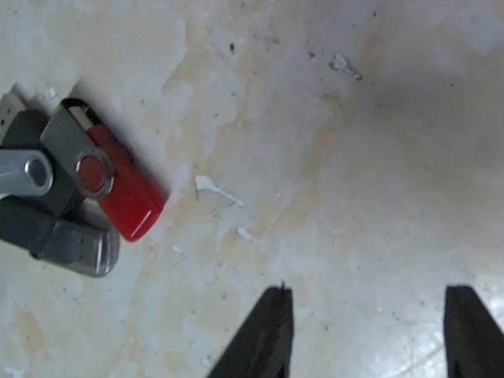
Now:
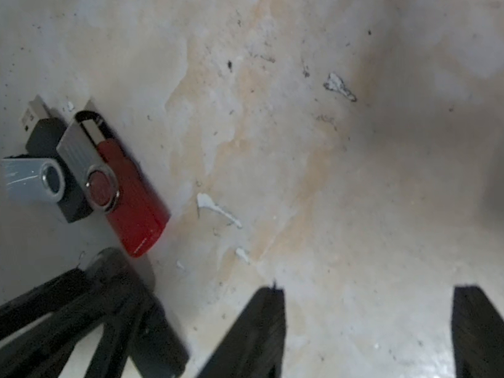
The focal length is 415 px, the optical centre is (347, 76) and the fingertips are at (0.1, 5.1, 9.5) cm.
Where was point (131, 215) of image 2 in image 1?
[126, 200]
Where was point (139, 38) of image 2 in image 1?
[132, 22]
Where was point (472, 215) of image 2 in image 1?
[470, 180]
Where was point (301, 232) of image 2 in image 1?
[305, 207]
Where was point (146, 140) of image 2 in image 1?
[140, 125]
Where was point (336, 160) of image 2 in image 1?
[341, 136]
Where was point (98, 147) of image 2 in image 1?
[89, 133]
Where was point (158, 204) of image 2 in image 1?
[154, 188]
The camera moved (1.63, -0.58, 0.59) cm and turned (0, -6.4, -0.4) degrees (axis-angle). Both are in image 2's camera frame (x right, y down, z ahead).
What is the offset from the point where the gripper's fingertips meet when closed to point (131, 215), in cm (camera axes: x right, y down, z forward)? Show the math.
Match in image 1: (126, 200)
Lens distortion: small
With the camera's turn undone = (126, 200) rotated by (0, 6.4, 0.4) degrees = (182, 192)
Shift in x = 182 - 131 = 51 px
Pixels from centre = 182 - 347 = -165 px
Depth = (focal length · move right - pixels from centre · move ahead) / shift = (415 · 1.63 - (-165) · 0.59) / 51 = (676.45 - (-97.35)) / 51 = 773.8 / 51 = 15.2 cm
Right of the camera ≈ -7.9 cm
Down from the camera ≈ 4.8 cm
Offset = (right, down, depth) - fingertips = (-7.9, 4.8, 15.2) - (0.1, 5.1, 9.5) = (-8.0, -0.3, 5.7) cm
Between the fingers? no
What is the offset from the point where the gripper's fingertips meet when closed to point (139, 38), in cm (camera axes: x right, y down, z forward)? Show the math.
Match in image 1: (132, 22)
Lens distortion: small
With the camera's turn undone = (132, 22) rotated by (0, 6.4, 0.4) degrees = (188, 23)
Shift in x = 188 - 139 = 49 px
Pixels from centre = 188 - 347 = -159 px
Depth = (focal length · move right - pixels from centre · move ahead) / shift = (415 · 1.63 - (-159) · 0.59) / 49 = (676.45 - (-93.81)) / 49 = 770.26 / 49 = 15.7 cm
Right of the camera = (x - centre x) · depth / focal length = (139 - 347) · 15.7 / 415 = -7.9 cm
Down from the camera = (y - centre y) · depth / focal length = (38 - 76) · 15.7 / 415 = -1.4 cm
Offset = (right, down, depth) - fingertips = (-7.9, -1.4, 15.7) - (0.1, 5.1, 9.5) = (-8.0, -6.5, 6.2) cm
Between the fingers? no
